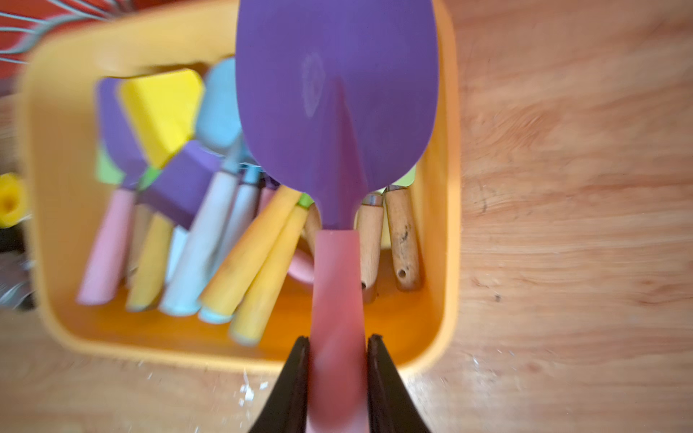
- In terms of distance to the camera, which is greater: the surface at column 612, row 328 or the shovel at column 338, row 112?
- The surface at column 612, row 328
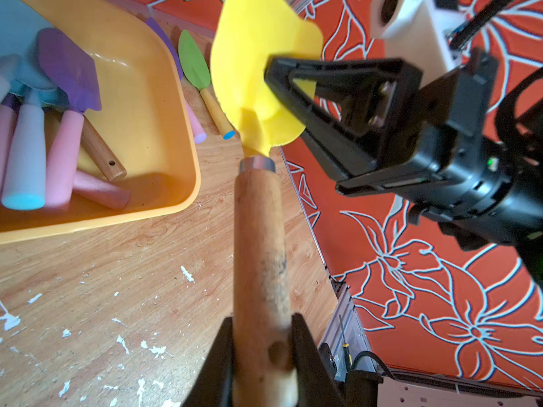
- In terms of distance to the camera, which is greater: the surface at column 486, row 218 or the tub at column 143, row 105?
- The tub at column 143, row 105
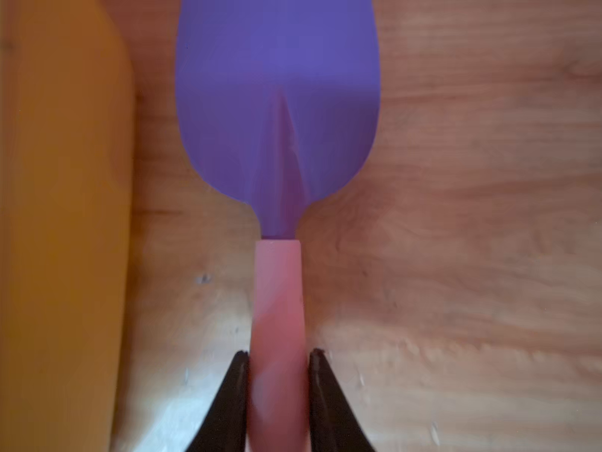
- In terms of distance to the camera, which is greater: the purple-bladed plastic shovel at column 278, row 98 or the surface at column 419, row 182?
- The surface at column 419, row 182
